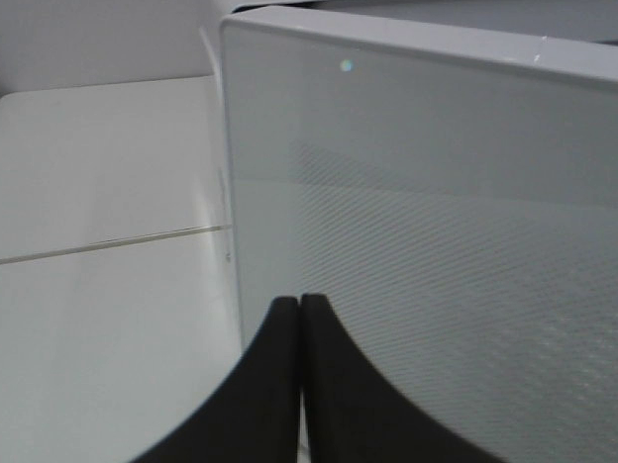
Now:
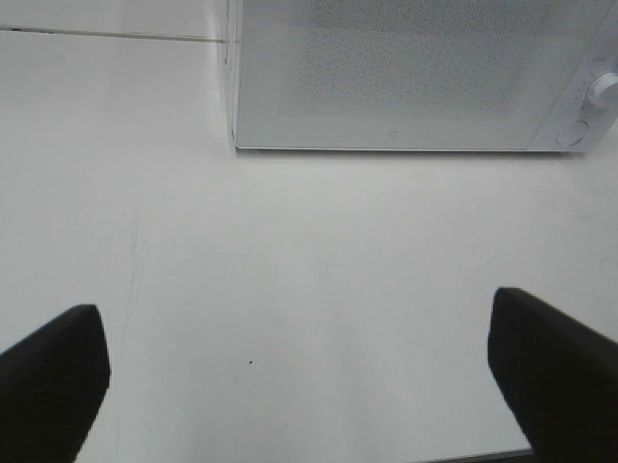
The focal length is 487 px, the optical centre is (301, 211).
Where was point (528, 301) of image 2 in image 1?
on the gripper
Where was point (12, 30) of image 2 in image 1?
out of view
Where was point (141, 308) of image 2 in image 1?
out of view
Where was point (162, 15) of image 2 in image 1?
[62, 238]
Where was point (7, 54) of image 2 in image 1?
out of view
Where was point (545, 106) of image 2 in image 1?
out of view
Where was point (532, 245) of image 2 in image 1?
out of view
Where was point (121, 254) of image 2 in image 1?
out of view
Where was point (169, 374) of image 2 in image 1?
out of view
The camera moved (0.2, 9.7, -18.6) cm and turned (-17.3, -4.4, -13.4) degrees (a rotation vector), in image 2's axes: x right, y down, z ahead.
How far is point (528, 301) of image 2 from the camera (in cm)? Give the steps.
In image 1: it moves with the camera, so can't triangulate
Estimated depth ≈ 10.9 cm
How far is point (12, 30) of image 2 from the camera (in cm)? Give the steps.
In image 1: out of view, so can't triangulate
Estimated depth ≈ 65.7 cm
